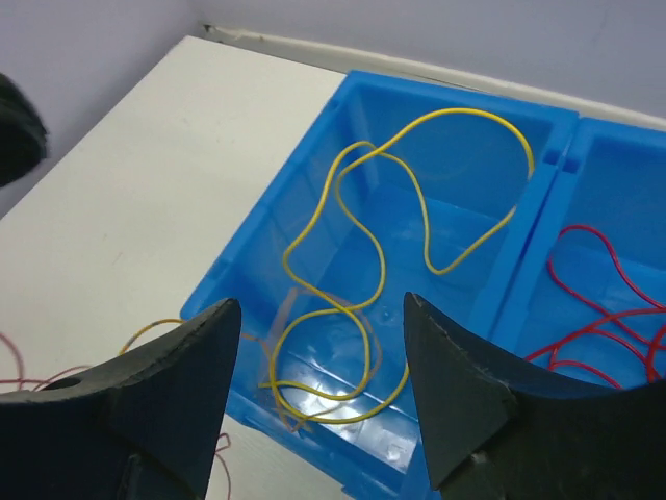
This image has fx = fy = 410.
- Is the surface at (647,122) nearer to the camera than the surface at (240,67), or the other way round?
= surface at (647,122)
- Is it the case that the surface at (595,350) lies farther from the camera than the surface at (58,193)?
= no
- Please report the distance between the lens and the surface at (617,465). Answer in centimeters. Just the number.
= 4.2
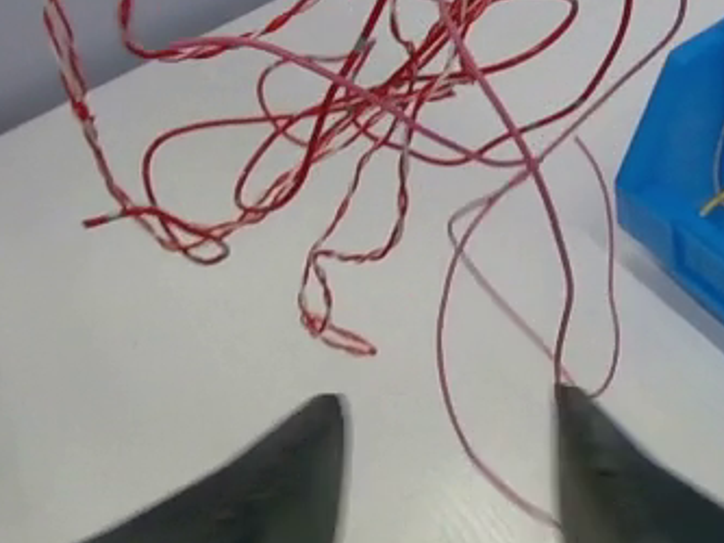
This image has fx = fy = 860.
- Is the surface at (629,237) nearer to the camera than the surface at (540,124), or the other way round?
= surface at (629,237)
- Is it the case that the surface at (357,459) lies farther from the camera than the surface at (94,413)?
= no
- Please report the distance between the lens and the surface at (268,422). Answer in centimeters. Just the number.
= 43.9
